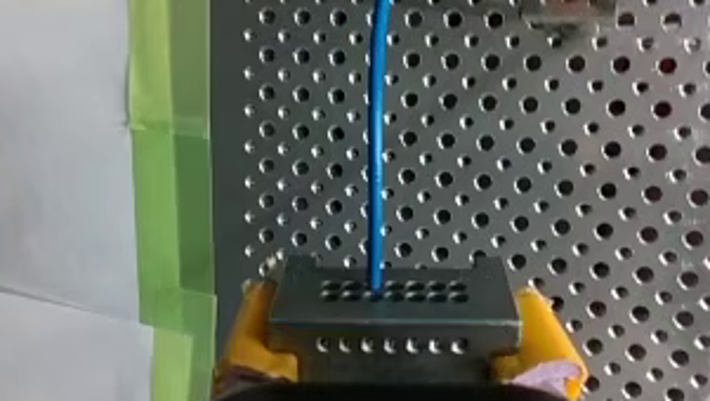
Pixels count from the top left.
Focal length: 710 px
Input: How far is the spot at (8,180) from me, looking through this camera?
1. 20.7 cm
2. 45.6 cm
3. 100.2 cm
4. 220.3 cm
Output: 2
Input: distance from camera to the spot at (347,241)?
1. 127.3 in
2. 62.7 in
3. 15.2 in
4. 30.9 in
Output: 3
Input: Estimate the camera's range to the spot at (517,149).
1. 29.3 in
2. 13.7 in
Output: 2
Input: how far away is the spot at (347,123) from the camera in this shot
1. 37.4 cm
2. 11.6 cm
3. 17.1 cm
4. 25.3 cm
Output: 1
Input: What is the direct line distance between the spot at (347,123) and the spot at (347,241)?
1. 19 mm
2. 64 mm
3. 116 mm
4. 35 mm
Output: 2
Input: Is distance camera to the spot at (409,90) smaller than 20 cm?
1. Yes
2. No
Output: 2
